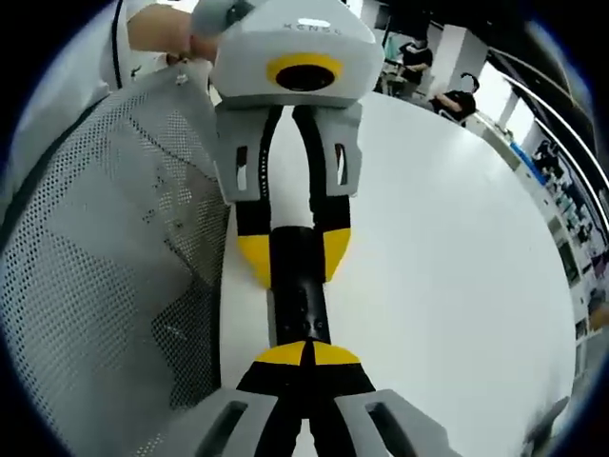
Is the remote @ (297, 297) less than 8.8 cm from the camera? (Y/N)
N

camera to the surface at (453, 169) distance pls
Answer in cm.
31.4 cm

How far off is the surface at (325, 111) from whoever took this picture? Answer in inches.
4.0 in

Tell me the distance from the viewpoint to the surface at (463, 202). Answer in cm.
25.8 cm

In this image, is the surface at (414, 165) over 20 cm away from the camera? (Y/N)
Y

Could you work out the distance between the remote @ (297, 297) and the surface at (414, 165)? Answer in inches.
11.6 in

